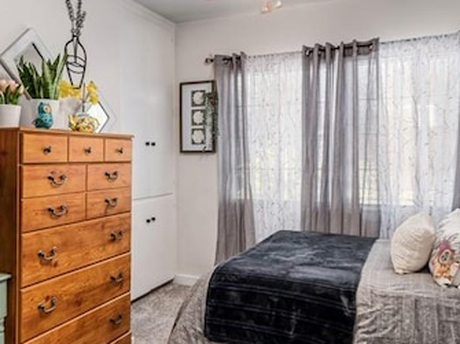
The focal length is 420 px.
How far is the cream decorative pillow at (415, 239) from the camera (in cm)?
227.1
